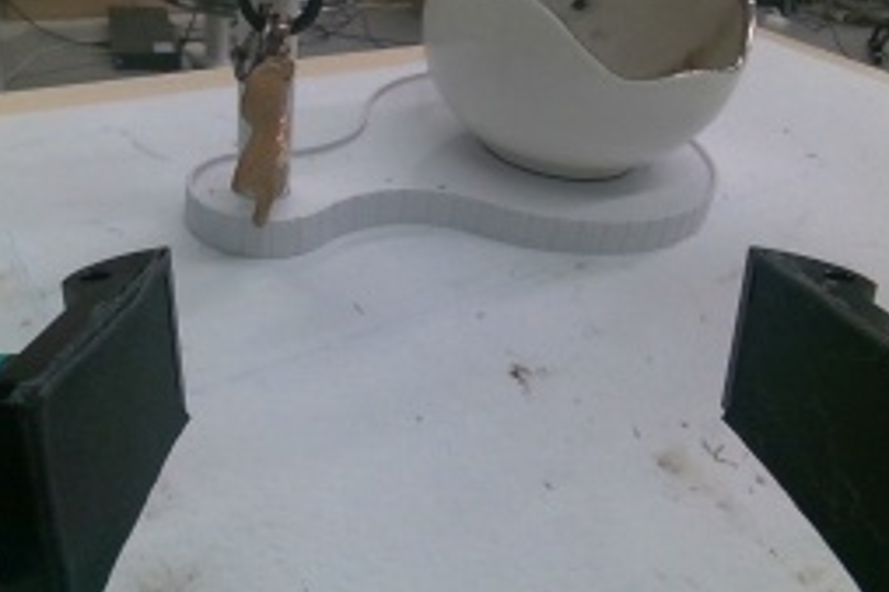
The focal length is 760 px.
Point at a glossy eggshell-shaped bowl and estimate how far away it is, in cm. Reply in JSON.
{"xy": [575, 120], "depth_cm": 28.6}
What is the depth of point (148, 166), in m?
0.319
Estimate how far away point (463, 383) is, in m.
0.228
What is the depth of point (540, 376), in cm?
23.5
